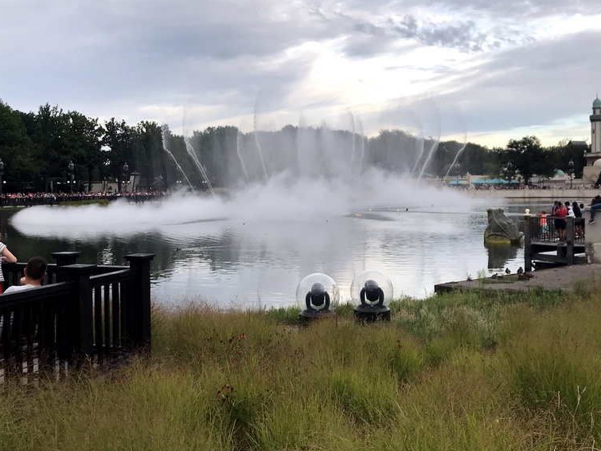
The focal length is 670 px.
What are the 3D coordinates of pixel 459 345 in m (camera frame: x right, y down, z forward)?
(1.78, 1.34, 7.59)

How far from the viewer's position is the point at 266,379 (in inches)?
210

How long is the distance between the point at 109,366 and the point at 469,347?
3755 mm

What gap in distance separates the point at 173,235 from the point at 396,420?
1452 inches

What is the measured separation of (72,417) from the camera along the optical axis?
425 centimetres

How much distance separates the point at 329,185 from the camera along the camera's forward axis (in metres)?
69.0

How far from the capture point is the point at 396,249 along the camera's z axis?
3076 centimetres

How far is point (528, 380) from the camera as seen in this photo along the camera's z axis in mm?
5015

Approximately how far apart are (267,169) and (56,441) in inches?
2683

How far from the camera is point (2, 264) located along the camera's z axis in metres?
8.29

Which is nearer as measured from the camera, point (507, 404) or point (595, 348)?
point (507, 404)

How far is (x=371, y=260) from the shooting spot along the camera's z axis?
2627cm

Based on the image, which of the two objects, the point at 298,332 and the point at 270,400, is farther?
the point at 298,332

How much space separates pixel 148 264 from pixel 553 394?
14.2ft

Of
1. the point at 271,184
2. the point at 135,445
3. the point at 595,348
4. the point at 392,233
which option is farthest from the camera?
the point at 271,184

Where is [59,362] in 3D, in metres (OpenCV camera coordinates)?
(-2.20, 1.24, 6.19)

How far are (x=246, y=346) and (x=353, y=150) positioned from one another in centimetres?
6274

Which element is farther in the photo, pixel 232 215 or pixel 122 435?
pixel 232 215

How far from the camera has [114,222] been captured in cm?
5156

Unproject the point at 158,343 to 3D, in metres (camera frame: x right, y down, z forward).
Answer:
(-1.70, 1.41, 8.07)

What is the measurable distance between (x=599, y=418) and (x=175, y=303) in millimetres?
12073

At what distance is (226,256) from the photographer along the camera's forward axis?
1135 inches

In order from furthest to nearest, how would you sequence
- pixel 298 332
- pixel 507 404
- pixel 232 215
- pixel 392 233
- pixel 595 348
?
pixel 232 215
pixel 392 233
pixel 298 332
pixel 595 348
pixel 507 404
